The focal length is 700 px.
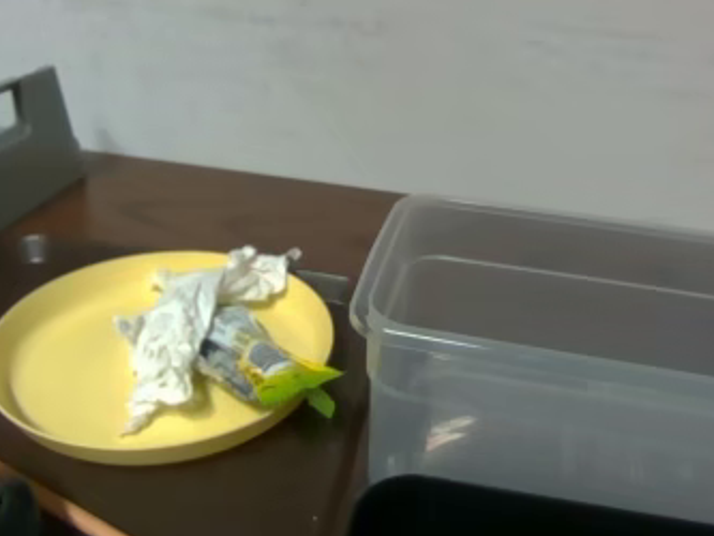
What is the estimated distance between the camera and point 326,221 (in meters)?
0.57

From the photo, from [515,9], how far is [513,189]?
146 millimetres

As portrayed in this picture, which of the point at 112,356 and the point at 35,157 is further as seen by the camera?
the point at 35,157

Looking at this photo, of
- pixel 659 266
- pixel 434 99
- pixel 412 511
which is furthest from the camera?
pixel 434 99

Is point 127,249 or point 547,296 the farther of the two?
point 127,249

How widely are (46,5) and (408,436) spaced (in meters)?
0.55

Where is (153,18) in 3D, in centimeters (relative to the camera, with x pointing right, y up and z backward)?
(-17.6, 21.7, -61.2)

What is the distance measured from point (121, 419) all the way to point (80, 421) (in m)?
0.02

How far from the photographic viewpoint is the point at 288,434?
0.35 meters

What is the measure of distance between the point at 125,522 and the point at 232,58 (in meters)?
0.43

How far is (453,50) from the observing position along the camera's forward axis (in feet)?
1.84

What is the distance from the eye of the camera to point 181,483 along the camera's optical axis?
31.7 centimetres

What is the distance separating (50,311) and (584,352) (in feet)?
1.01

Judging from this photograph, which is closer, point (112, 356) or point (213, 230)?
point (112, 356)

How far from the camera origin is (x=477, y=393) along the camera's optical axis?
10.12 inches

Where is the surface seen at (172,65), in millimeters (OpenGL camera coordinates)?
(-164, 180, -627)

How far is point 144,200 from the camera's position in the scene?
592 millimetres

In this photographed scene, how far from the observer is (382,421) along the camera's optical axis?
282 millimetres

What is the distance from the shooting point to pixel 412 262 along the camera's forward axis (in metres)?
0.35

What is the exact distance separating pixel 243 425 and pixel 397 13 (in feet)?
1.21

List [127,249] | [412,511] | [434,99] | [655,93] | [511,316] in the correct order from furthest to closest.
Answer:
1. [434,99]
2. [655,93]
3. [127,249]
4. [511,316]
5. [412,511]

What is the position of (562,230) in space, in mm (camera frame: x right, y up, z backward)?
(105, 19, -352)

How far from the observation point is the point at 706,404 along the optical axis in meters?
0.24
